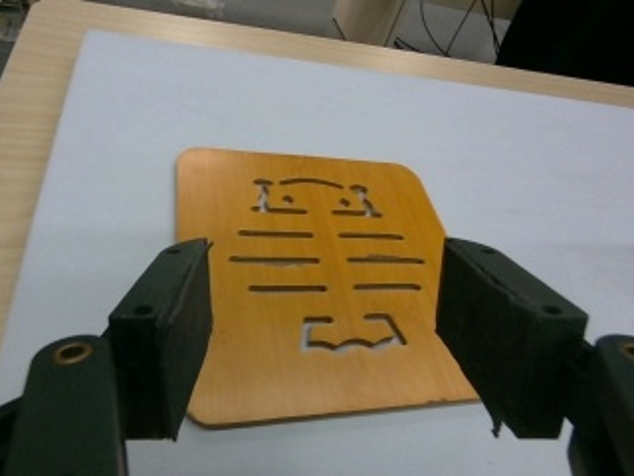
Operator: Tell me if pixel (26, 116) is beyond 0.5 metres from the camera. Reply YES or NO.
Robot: NO
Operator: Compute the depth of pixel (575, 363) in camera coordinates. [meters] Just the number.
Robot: 0.072
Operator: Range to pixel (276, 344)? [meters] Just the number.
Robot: 0.166
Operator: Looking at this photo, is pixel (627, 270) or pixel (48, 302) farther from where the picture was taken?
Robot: pixel (627, 270)
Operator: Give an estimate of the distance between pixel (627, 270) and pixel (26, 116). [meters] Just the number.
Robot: 0.365
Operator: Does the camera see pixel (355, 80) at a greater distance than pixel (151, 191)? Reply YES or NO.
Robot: YES
